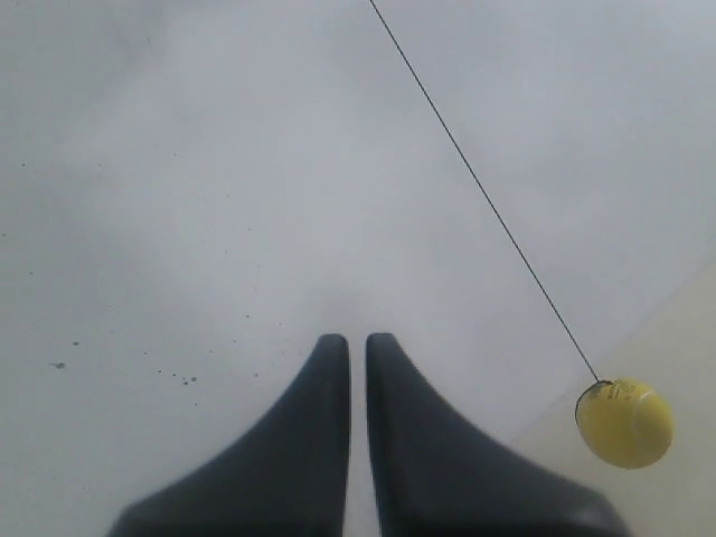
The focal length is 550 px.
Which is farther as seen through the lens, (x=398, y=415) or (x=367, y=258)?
(x=367, y=258)

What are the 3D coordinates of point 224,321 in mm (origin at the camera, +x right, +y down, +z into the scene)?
(-146, 87, 612)

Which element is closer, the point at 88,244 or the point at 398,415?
the point at 398,415

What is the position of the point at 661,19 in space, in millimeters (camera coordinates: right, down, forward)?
(421, -309, 766)

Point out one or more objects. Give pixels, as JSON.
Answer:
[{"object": "ball", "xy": [625, 421]}]

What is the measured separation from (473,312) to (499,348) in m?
0.061

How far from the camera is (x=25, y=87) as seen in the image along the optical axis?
551mm

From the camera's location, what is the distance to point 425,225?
0.687 meters

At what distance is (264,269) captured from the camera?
626mm

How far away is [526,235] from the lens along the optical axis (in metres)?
0.732

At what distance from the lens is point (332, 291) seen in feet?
2.139

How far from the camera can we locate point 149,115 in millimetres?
585

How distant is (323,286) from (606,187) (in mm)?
420

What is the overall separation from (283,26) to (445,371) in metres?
0.458

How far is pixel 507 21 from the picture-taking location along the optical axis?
2.305ft

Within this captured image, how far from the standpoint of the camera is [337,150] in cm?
64.9

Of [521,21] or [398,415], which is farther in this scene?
[521,21]

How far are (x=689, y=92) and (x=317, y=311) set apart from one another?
0.615 meters
